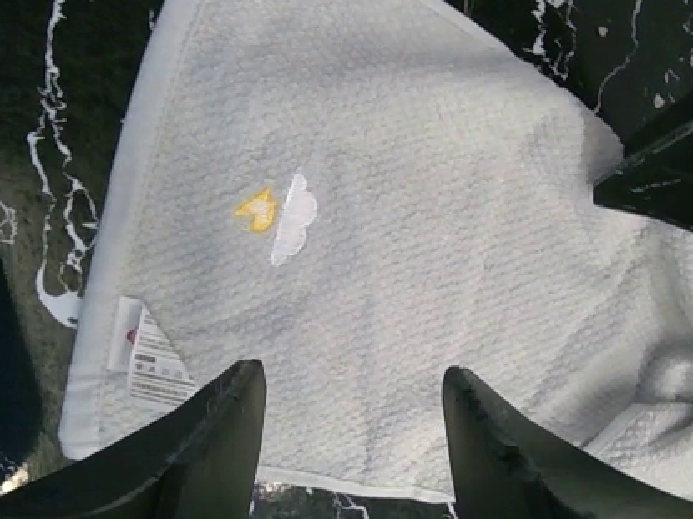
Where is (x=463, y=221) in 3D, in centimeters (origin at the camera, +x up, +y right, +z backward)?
(1.8, 5.4, -30.3)

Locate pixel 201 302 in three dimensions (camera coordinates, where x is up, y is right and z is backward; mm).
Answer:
(-18, -60, -269)

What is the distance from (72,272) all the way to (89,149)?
0.156ft

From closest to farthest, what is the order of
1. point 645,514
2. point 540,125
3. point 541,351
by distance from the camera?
point 645,514, point 540,125, point 541,351

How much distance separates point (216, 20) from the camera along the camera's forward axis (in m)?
0.257

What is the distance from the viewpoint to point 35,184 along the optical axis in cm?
24.4

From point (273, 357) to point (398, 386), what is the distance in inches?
2.46

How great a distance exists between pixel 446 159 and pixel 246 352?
0.124 meters

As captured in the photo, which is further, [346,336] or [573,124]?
[573,124]

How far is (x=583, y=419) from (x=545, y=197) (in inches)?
4.88

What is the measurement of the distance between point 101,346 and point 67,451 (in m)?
0.045

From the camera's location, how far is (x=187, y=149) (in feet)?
0.852

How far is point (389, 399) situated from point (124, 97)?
0.172 meters

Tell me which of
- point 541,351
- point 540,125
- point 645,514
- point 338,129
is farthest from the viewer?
point 541,351

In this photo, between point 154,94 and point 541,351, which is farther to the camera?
point 541,351

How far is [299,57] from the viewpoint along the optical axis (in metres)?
0.269

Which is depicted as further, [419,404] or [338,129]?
[419,404]

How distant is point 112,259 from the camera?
256 mm

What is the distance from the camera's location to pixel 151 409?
267 millimetres

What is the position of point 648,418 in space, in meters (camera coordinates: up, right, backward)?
(-0.084, 0.160, -0.335)

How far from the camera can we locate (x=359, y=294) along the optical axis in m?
0.291

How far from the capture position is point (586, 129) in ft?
1.036

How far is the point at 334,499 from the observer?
302 millimetres
